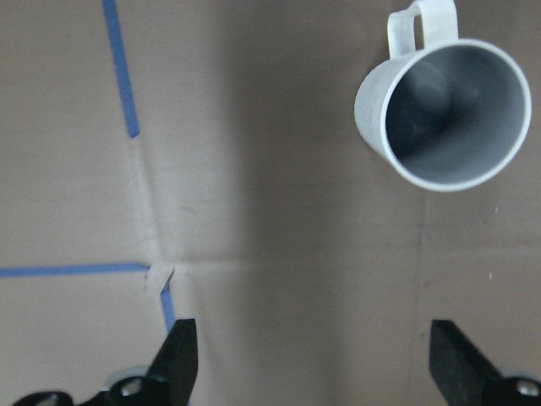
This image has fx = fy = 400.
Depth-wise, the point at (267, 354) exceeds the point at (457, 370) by 11in.
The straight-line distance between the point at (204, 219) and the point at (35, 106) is 6in.
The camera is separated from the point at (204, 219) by 14in.
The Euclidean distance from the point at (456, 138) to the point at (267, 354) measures 11in.
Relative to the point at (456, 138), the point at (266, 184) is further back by 2in.
